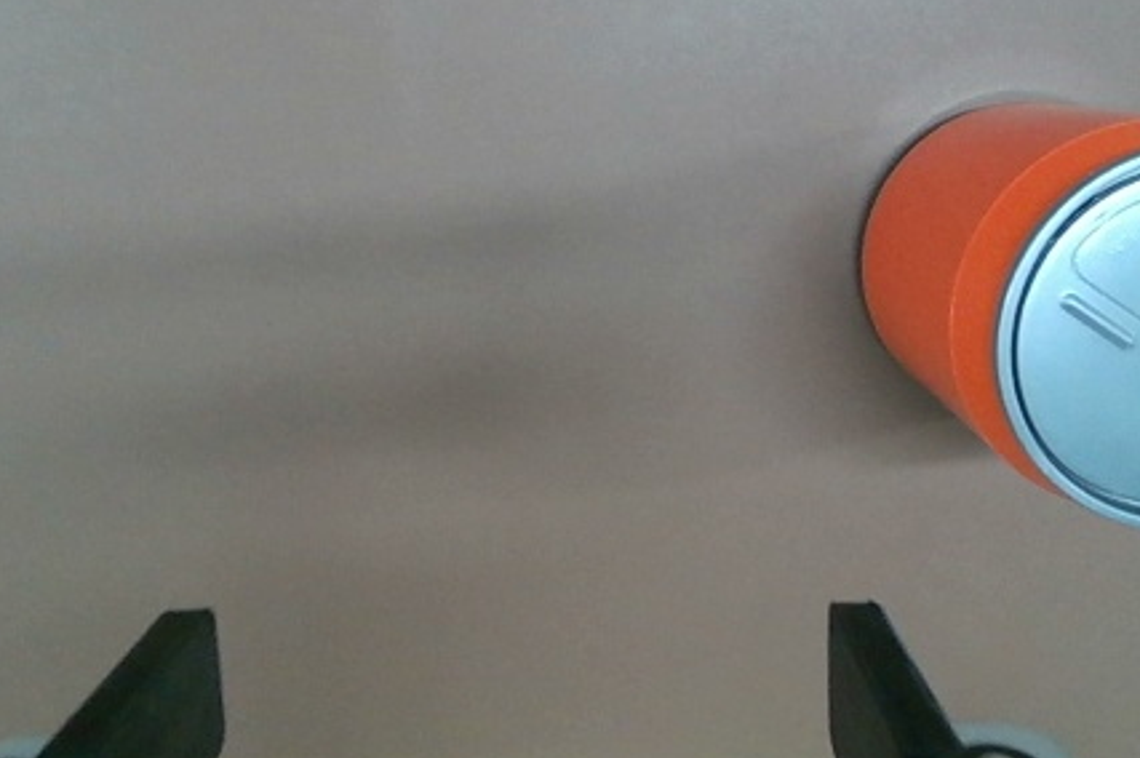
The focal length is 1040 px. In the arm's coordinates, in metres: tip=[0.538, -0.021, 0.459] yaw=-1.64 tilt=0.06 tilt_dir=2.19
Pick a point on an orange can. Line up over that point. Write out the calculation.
Orange can: at (1109, 318)
Going straight down, the gripper lands at: (604, 226)
Error right in the picture ≈ 0.212 m
Error up in the picture ≈ -0.013 m
Picture right, in the arm's axes = (cos(yaw), sin(yaw)) = (cos(-1.64), sin(-1.64)) = (-0.069, -0.998)
Picture up, in the arm's axes = (-sin(yaw), cos(yaw)) = (0.998, -0.069)
Move = error right * picture right + error up * picture up = 0.212 * (-0.069, -0.998) + (-0.013) * (0.998, -0.069) = (-0.028, -0.211) m
New position = tip + move = (0.538, -0.021) + (-0.028, -0.211) = (0.510, -0.232) m
Distance to move = sqrt((-0.028)^2 + (-0.211)^2) = 0.213 m
Lined up before the move (within 0.02 m)? 0.213 >= 0.02, so no
